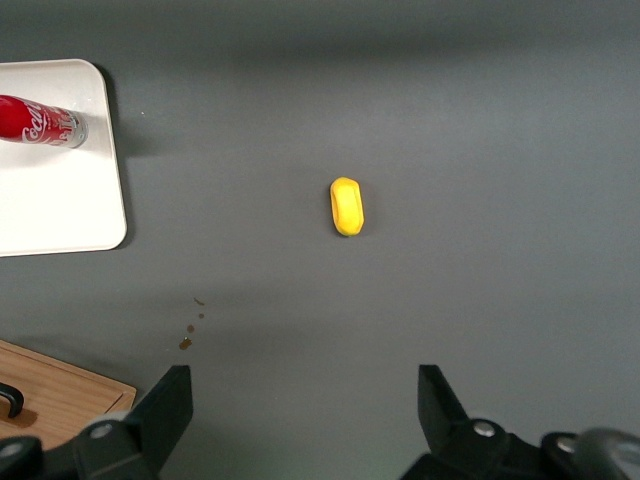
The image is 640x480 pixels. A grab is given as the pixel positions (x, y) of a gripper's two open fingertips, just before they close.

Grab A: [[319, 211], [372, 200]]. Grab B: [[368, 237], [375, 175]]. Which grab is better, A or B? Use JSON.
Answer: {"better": "A", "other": "misses"}

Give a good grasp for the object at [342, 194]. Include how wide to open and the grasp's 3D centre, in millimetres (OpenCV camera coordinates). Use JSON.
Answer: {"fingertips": [[325, 209], [367, 202]], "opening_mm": 61, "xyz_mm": [31, -50, 556]}

